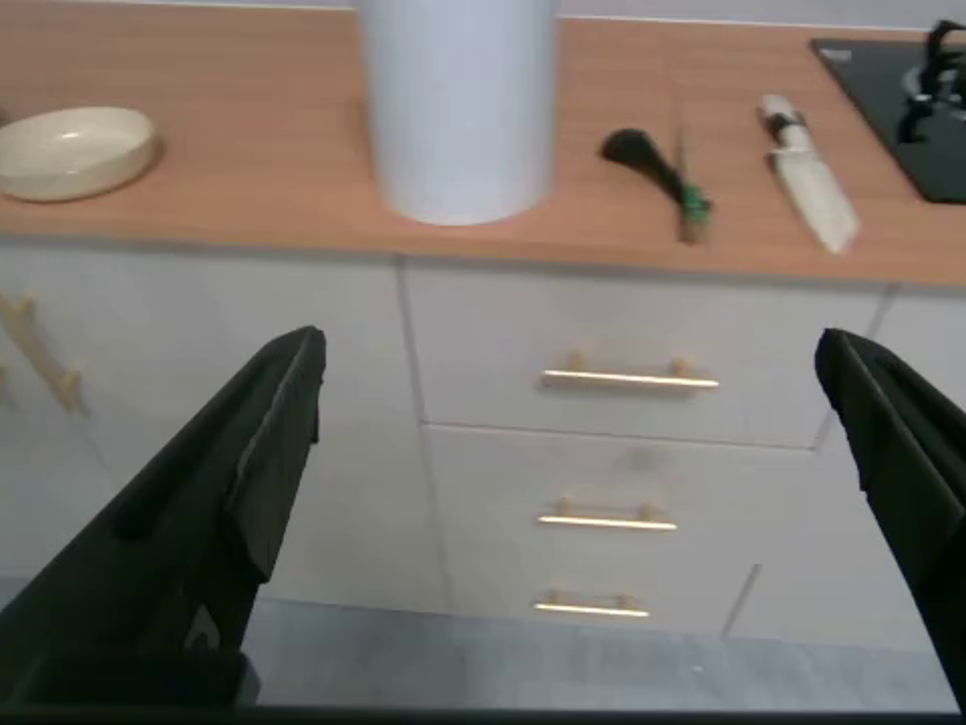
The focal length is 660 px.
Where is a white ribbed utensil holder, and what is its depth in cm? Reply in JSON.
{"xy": [455, 101], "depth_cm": 41.6}
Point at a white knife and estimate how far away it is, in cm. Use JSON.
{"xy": [806, 172], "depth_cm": 53.1}
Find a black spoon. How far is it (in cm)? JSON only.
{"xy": [647, 164], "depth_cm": 53.6}
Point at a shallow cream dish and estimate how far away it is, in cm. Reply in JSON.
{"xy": [65, 150], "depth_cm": 56.1}
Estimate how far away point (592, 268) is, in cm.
49.4
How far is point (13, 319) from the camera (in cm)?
57.9
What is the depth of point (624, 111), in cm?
63.2
